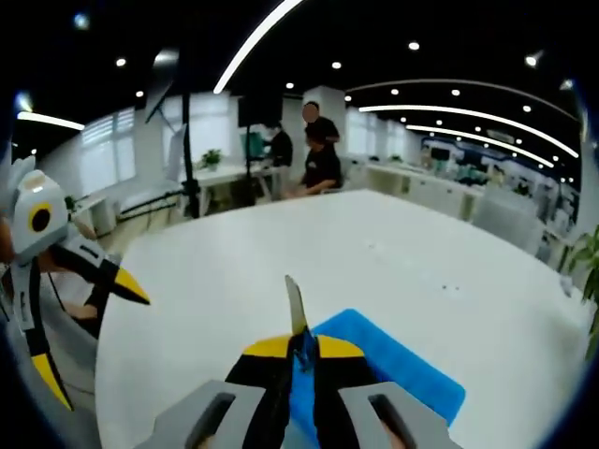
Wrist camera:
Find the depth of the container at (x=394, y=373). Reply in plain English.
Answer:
The container at (x=394, y=373) sits 0.5 feet from the camera.
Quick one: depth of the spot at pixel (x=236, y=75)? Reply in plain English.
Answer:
Relative to the camera, the spot at pixel (x=236, y=75) sits at a depth of 8.8 feet.
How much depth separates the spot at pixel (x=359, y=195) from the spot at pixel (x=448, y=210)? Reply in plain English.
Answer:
The distance from the camera to the spot at pixel (x=448, y=210) minus the distance to the spot at pixel (x=359, y=195) comes out to 2.9 feet.
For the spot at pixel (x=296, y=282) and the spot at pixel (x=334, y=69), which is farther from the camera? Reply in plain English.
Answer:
Of the two, the spot at pixel (x=296, y=282) and the spot at pixel (x=334, y=69), the farther is the spot at pixel (x=334, y=69).
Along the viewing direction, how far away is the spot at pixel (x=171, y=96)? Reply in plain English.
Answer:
In camera coordinates, the spot at pixel (x=171, y=96) has a depth of 8.9 feet.
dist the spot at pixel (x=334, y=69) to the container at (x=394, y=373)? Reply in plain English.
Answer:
As the crow flies, the spot at pixel (x=334, y=69) to the container at (x=394, y=373) is 13.2 feet.
